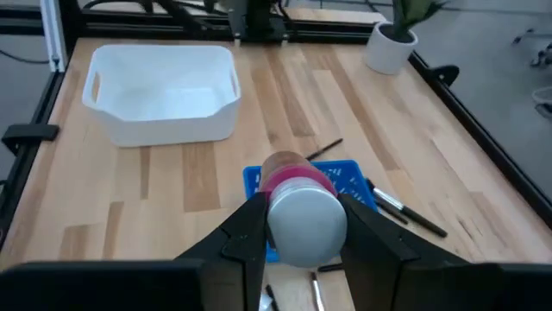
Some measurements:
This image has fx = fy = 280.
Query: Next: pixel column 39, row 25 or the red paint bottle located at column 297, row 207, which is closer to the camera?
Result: The red paint bottle located at column 297, row 207
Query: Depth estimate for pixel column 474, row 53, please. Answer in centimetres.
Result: 280.3 cm
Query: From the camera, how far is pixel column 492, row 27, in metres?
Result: 3.247 m
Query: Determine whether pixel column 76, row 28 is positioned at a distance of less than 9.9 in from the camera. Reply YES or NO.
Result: NO
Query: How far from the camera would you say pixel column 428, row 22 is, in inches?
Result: 123.1 in
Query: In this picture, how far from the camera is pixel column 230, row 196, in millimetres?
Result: 380 mm
